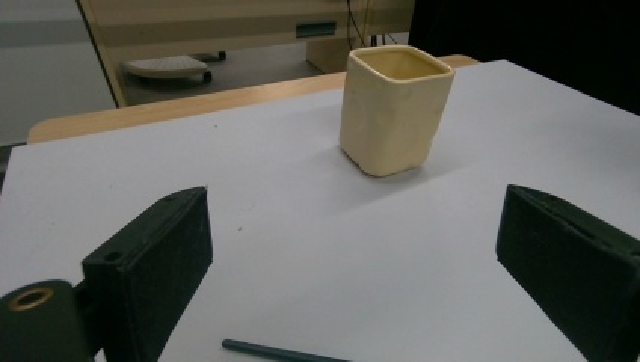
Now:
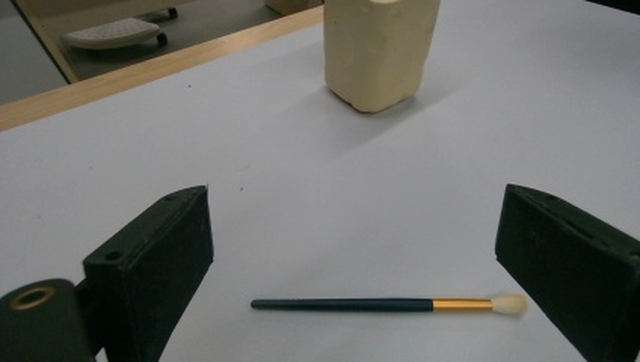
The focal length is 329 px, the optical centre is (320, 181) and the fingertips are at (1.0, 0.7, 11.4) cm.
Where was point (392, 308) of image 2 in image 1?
out of view
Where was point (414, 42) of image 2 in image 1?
[422, 120]
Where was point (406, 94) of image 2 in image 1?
[412, 164]
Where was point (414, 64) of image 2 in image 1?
[422, 138]
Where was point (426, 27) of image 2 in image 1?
[435, 108]
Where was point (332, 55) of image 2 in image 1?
[347, 119]
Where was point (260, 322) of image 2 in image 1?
out of view
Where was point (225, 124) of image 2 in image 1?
[239, 166]
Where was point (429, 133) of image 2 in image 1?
[429, 204]
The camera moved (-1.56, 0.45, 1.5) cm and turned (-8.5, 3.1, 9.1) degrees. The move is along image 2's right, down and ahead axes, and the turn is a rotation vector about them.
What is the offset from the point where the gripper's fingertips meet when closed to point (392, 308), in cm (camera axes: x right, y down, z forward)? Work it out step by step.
In image 1: out of view, so can't triangulate
Estimated depth ~ 19.7 cm
Right of the camera = (x - centre x) * depth / focal length = (392 - 320) * 19.7 / 329 = 4.3 cm
Down from the camera = (y - centre y) * depth / focal length = (308 - 181) * 19.7 / 329 = 7.6 cm
Offset = (right, down, depth) - fingertips = (4.3, 7.6, 19.7) - (1.0, 0.7, 11.4) = (3.3, 6.9, 8.3) cm
Between the fingers? no
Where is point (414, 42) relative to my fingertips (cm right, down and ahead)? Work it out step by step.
In image 1: (422, 120)
Lens distortion: small
Corrected for the turn = (422, 120) rotated by (8.5, -3.1, -9.1) degrees = (392, 54)
Disparity in x = 392 - 414 = -22 px
Pixels from centre = 392 - 320 = 72 px
Depth = (focal length * move right - pixels from centre * move ahead) / disparity = (329 * (-1.56) - 72 * 1.5) / (-22) = (-513.24 - 108) / (-22) = -621.24 / (-22) = 28.2 cm
Right of the camera = (x - centre x) * depth / focal length = (414 - 320) * 28.2 / 329 = 8.1 cm
Down from the camera = (y - centre y) * depth / focal length = (42 - 181) * 28.2 / 329 = -11.9 cm
Offset = (right, down, depth) - fingertips = (8.1, -11.9, 28.2) - (1.0, 0.7, 11.4) = (7.1, -12.6, 16.8) cm
Between the fingers? no
